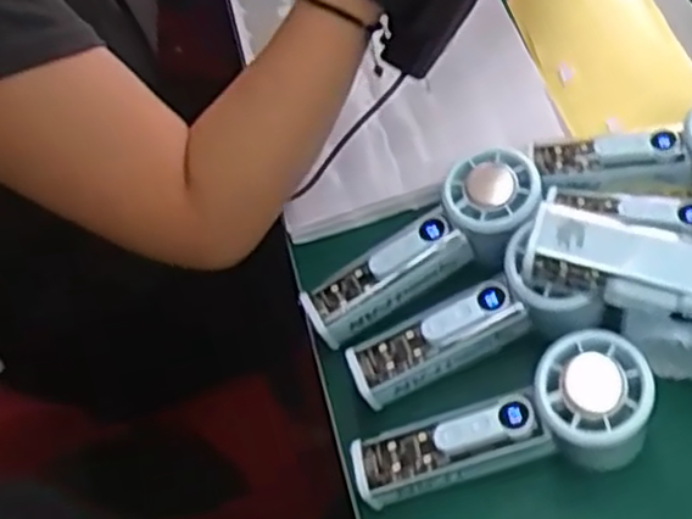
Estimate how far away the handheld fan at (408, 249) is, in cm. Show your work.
Edge pixels: (324, 342), (535, 167)
True size ≈ 15.8 cm
Size in pixels = √((535 − 324)² + (342 − 167)²) = 274 px
Focal length ≈ 840 px
Depth = focal length × true size ÷ size in pixels = 840 × 15.8 ÷ 274 = 48.4 cm
